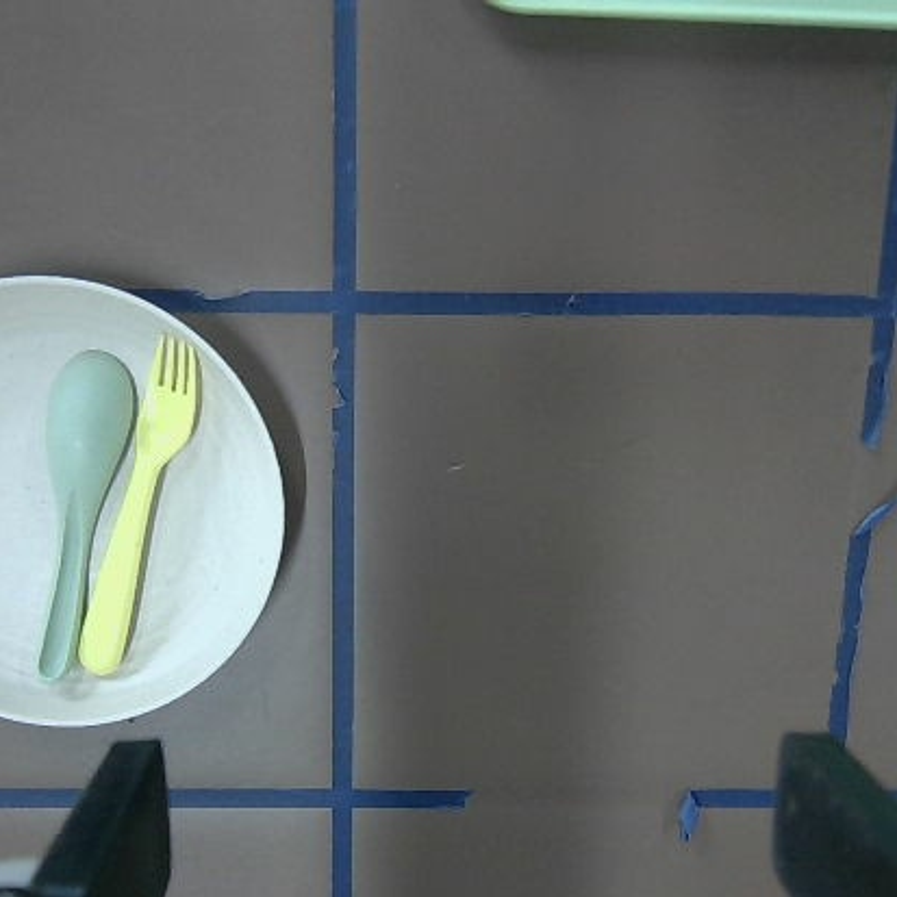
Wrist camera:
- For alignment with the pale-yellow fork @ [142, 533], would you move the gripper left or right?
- left
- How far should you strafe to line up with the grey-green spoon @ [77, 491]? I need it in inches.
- 6.3 inches left
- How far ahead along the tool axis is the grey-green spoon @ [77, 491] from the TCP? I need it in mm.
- 291 millimeters
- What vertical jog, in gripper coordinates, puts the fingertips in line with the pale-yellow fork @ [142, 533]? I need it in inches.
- 1.2 inches down
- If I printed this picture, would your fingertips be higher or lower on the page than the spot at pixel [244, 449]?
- lower
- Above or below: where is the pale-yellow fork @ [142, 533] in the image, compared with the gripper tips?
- above
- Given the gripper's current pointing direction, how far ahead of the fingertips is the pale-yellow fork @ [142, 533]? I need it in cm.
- 29.3 centimeters
